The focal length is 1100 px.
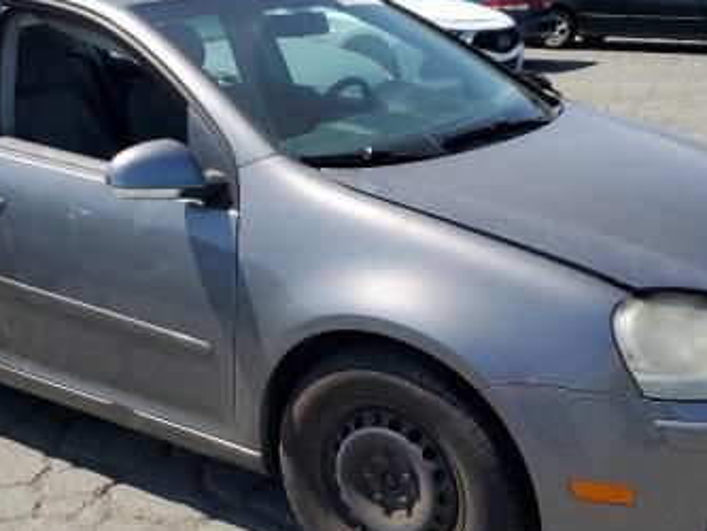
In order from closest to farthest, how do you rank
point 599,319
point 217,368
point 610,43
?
point 599,319 < point 217,368 < point 610,43

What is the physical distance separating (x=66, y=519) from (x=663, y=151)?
2168mm

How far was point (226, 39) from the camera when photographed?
3363 millimetres

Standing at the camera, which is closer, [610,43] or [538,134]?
[538,134]

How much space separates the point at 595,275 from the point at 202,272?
1.04 metres

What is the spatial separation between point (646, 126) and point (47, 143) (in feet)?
6.68

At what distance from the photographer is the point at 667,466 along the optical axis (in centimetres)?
252

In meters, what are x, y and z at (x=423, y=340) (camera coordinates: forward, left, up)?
(2.60, -0.16, -0.18)

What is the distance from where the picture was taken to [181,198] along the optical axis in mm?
2985

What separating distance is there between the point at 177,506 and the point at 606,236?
1.59 metres

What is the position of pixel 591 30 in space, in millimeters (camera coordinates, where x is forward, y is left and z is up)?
(16692, -3545, 3510)

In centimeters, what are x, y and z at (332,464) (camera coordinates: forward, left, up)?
(291, 6, -52)

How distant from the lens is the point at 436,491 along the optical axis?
2.76 meters

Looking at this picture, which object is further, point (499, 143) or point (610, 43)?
point (610, 43)

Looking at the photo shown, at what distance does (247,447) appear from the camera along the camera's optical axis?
307cm

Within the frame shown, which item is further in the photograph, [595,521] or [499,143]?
[499,143]

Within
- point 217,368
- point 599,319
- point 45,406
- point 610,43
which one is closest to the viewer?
point 599,319

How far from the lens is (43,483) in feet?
11.7

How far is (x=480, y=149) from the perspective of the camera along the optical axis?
10.7 feet

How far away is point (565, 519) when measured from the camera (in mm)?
2606

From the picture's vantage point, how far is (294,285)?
281 cm

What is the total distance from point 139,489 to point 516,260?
1.59m

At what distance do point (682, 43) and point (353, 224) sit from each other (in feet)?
52.3
